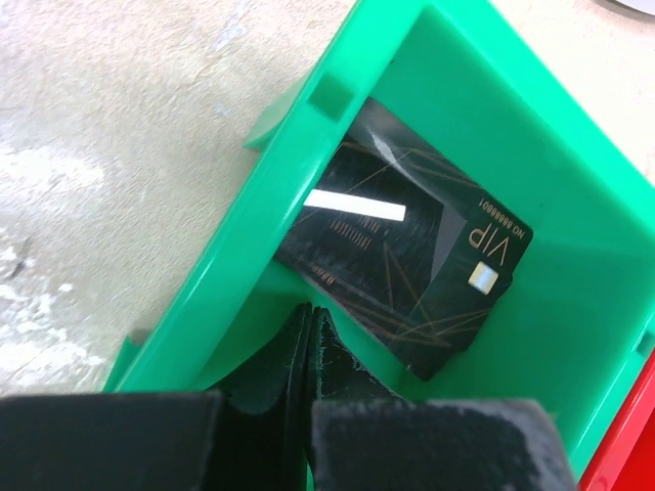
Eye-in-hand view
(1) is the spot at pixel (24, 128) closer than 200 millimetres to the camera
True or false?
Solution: true
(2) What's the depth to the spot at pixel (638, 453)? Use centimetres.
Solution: 19.3 centimetres
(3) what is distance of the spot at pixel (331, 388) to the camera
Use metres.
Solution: 0.076 metres
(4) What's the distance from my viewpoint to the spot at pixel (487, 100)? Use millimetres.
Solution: 91 millimetres
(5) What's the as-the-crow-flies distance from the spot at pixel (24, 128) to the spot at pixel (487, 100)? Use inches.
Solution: 5.3 inches
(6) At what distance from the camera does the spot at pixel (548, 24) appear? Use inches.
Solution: 7.0 inches
